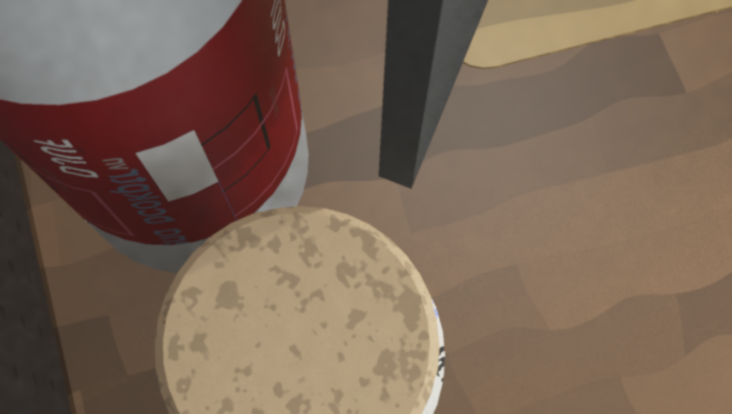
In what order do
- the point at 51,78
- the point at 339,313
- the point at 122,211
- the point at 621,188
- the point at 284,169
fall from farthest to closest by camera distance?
the point at 621,188 > the point at 284,169 > the point at 122,211 > the point at 339,313 > the point at 51,78

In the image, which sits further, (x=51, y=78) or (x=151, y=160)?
(x=151, y=160)

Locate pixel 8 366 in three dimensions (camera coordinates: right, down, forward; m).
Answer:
(-0.294, 0.132, 0.845)

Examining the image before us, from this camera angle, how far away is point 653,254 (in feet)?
1.078

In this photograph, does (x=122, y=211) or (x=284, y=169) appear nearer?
(x=122, y=211)

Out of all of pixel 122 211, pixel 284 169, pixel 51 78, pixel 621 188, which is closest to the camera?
pixel 51 78

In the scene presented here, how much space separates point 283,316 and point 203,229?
3.29 inches

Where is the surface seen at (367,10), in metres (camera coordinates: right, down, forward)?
(0.000, -0.067, 0.350)

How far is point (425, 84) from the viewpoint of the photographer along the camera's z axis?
17.1 cm

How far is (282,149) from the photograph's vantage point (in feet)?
0.900

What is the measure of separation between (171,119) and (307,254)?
0.038 meters

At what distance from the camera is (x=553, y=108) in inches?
13.44

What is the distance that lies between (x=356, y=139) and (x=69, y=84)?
171mm

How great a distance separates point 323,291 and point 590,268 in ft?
0.484

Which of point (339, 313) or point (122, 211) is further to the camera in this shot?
point (122, 211)

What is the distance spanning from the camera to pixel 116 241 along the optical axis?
29.9 centimetres

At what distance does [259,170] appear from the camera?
0.265 m

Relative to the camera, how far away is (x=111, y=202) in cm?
24.4

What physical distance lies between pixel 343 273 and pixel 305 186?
0.434 feet

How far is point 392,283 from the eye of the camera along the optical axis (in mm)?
204

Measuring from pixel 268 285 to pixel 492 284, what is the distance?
136 millimetres

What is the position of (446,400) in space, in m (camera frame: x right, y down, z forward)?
(0.025, 0.060, 0.316)

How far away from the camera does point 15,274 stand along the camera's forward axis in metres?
0.944
